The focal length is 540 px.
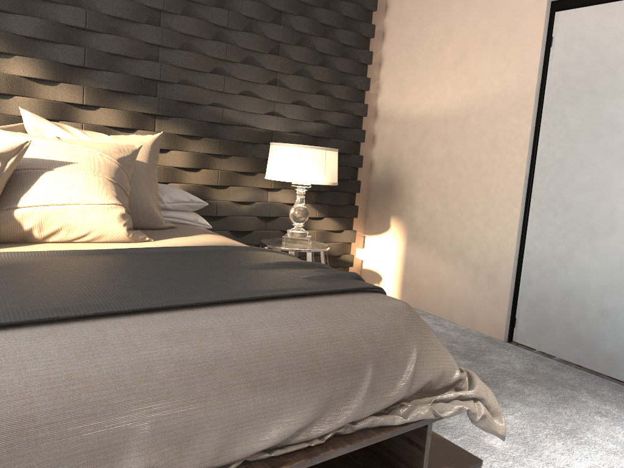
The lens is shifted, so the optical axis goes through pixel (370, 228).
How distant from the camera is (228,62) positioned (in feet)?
11.2

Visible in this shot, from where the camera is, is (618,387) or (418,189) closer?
(618,387)

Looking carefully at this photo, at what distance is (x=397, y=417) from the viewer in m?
1.59

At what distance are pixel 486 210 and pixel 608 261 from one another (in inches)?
33.1

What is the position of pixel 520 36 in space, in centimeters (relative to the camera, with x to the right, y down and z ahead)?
(93, -119, 331)

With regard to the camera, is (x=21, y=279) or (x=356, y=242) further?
(x=356, y=242)

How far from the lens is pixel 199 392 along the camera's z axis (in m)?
1.21

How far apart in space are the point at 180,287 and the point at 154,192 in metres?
1.19

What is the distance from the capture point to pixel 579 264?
121 inches

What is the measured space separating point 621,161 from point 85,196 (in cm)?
259

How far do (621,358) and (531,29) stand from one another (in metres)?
1.98

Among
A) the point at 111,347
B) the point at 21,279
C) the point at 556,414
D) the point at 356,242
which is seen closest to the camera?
the point at 111,347

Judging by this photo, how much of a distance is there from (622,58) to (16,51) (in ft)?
10.3

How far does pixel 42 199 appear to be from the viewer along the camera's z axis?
6.35ft

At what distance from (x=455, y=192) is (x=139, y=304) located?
2667 mm

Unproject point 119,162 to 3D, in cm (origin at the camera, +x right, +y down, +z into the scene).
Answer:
(-105, -28, 223)

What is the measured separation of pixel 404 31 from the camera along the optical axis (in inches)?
161

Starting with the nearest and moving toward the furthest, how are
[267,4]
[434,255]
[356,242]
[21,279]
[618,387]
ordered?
1. [21,279]
2. [618,387]
3. [267,4]
4. [434,255]
5. [356,242]

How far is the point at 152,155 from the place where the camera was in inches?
103

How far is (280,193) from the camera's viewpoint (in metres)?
3.80

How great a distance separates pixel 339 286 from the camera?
1803 mm

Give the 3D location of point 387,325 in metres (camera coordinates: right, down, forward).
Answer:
(0.05, 0.31, 1.69)

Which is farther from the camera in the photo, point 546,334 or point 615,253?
point 546,334
